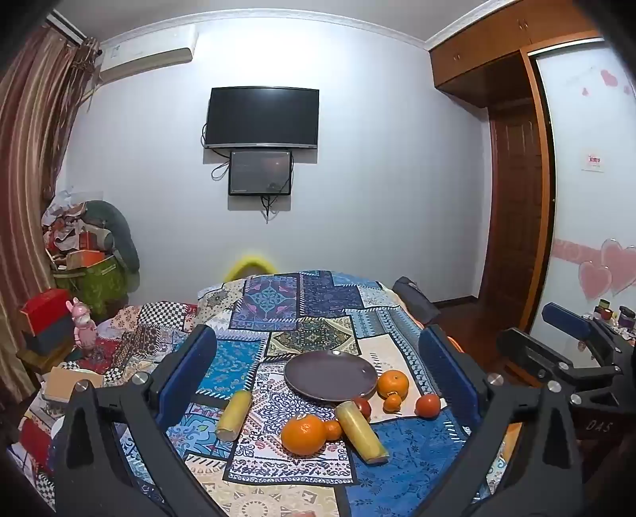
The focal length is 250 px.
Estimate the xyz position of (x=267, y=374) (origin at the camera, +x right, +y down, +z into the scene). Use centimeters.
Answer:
(-10.5, 24.1, 45.3)

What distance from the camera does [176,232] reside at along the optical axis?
1.427 meters

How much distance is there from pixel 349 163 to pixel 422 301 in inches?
43.98

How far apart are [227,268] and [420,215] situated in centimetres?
149.3

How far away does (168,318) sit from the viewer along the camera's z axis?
34.43 inches

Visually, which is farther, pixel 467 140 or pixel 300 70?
pixel 467 140

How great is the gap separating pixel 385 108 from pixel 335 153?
22.14 inches

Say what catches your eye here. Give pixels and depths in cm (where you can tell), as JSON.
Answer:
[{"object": "TV", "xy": [262, 117], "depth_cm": 132.3}, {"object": "dark round plate", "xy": [330, 375], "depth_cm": 46.9}, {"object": "pink figurine", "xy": [84, 329]}, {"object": "cloth", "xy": [278, 310], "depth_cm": 73.9}]

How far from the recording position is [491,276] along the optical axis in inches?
75.37

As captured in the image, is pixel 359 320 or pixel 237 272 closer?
pixel 359 320

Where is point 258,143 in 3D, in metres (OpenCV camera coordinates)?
(-0.370, -0.693, 1.360)

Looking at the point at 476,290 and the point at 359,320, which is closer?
the point at 359,320

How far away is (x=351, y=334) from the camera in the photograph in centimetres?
65.3

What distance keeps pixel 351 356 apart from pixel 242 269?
119.5 cm

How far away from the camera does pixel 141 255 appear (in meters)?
1.389

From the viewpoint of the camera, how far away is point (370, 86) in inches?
58.01

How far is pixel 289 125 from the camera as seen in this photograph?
54.15 inches

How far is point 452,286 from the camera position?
2065 millimetres
